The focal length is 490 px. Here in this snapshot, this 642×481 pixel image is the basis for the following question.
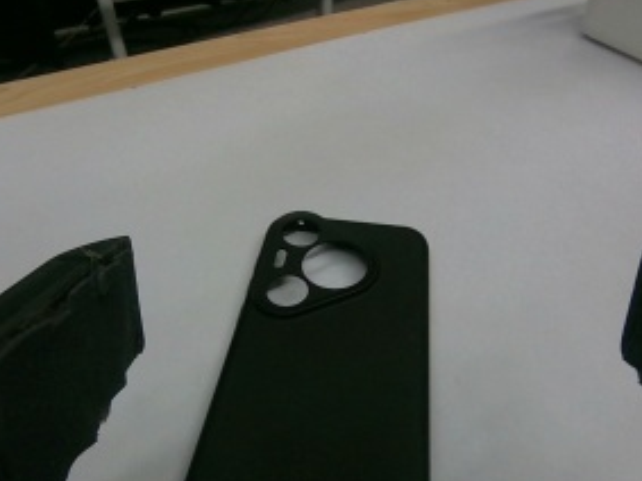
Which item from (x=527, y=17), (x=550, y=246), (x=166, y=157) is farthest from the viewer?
(x=527, y=17)

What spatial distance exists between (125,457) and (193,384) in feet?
0.109

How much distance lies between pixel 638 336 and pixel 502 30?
0.420 m

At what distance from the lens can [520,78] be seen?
0.371 metres

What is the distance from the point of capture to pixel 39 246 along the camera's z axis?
24.2 centimetres

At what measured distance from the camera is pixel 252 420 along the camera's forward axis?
0.553 feet

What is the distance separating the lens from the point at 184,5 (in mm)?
2044

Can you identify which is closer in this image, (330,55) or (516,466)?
(516,466)

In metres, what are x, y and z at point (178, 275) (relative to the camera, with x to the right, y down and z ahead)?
(-0.066, 0.016, 0.230)

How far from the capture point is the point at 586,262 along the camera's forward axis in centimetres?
23.7

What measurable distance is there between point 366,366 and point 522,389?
6.3 centimetres

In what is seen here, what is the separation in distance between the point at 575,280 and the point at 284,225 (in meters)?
0.140

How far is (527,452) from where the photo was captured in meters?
0.171

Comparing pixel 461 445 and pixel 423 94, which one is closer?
pixel 461 445

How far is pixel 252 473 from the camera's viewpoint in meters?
0.156

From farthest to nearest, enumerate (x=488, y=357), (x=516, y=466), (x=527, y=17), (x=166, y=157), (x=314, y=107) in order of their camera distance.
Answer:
(x=527, y=17)
(x=314, y=107)
(x=166, y=157)
(x=488, y=357)
(x=516, y=466)

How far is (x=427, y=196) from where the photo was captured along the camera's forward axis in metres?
0.272

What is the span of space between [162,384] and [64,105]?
0.236 meters

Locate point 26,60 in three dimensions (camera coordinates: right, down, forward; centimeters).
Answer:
(-90.4, -55.3, 152.9)

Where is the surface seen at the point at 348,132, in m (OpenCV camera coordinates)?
(0.018, -0.069, 0.315)

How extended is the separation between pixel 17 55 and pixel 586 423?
71.69 inches

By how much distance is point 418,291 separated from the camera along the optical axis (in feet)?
0.693

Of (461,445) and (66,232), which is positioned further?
(66,232)
